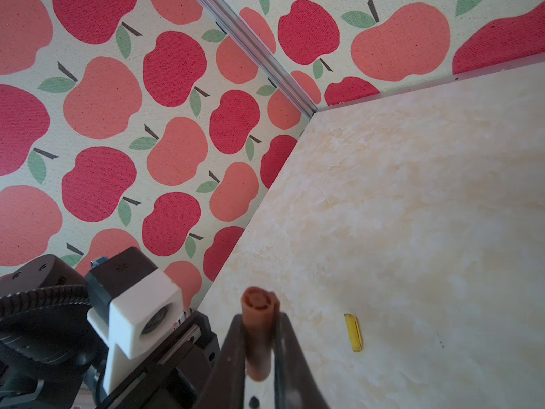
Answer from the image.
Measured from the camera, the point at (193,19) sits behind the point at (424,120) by 17.6 centimeters.
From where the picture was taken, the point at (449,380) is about 23.9 centimeters away.
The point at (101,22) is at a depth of 49.1 centimeters.
